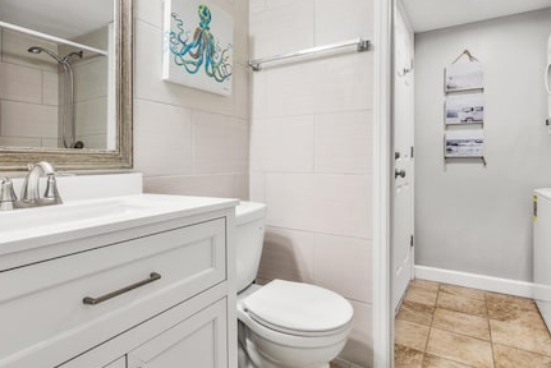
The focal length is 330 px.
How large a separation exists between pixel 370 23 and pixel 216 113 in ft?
2.85

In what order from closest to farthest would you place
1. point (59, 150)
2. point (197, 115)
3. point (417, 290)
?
1. point (59, 150)
2. point (197, 115)
3. point (417, 290)

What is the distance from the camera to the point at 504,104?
2.48m

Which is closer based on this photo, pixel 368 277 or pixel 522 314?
pixel 368 277

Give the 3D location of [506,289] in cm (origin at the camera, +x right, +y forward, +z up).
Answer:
(173, 256, -77)

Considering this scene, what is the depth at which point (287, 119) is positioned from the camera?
178 cm

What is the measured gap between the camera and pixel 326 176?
1678 millimetres

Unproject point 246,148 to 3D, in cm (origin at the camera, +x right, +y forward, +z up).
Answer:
(-17, 190, 21)

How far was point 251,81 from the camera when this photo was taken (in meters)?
1.89

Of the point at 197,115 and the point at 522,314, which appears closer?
the point at 197,115

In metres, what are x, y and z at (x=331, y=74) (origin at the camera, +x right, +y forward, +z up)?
(0.28, 1.62, 0.56)

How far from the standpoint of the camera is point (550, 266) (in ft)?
6.11

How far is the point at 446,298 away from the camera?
249 cm

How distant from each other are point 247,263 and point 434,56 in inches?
93.7

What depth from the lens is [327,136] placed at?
1.65 m

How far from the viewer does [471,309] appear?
2.30m

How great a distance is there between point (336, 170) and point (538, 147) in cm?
181

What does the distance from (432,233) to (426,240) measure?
9cm

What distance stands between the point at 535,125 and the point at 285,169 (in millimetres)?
1987

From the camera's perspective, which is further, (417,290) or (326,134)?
(417,290)

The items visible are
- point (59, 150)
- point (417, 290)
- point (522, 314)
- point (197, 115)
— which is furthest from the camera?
point (417, 290)

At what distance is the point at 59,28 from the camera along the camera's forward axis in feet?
3.47

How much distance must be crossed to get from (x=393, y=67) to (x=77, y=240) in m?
1.44
